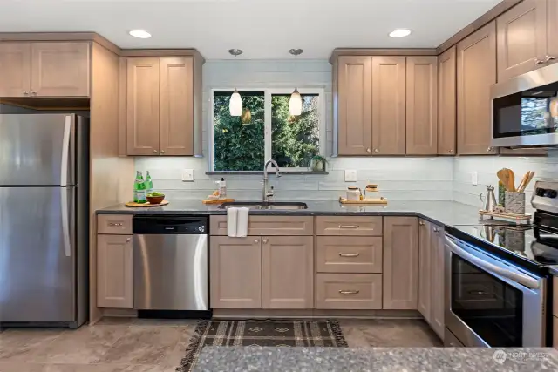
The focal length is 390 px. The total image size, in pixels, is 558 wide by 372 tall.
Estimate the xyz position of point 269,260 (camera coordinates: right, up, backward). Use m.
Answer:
(-0.07, -0.58, -3.04)

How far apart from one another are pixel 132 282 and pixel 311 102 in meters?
2.28

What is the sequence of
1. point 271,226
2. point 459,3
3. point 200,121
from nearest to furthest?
point 459,3
point 271,226
point 200,121

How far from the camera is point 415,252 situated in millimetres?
2982

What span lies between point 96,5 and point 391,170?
2754mm

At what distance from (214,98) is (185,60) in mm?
517

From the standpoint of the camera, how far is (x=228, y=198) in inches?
144

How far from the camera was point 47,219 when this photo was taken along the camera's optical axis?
288 centimetres

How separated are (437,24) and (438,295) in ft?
6.31

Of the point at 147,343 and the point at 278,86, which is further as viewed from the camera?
the point at 278,86

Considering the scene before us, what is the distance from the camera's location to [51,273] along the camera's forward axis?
9.53 feet

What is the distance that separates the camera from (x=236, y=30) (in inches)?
116

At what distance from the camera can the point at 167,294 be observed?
306cm

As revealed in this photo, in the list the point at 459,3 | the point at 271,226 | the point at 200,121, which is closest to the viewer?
the point at 459,3

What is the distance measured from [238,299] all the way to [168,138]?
1.51 metres

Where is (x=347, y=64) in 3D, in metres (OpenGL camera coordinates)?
(0.60, 1.05, -3.40)

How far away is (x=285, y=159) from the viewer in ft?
12.6

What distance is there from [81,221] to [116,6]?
5.16ft

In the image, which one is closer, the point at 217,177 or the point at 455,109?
the point at 455,109

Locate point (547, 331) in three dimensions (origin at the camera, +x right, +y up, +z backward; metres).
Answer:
(1.00, -0.54, -1.46)

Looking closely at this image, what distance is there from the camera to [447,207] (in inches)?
127

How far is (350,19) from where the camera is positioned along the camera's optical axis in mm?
2738

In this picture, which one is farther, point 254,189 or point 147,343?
point 254,189
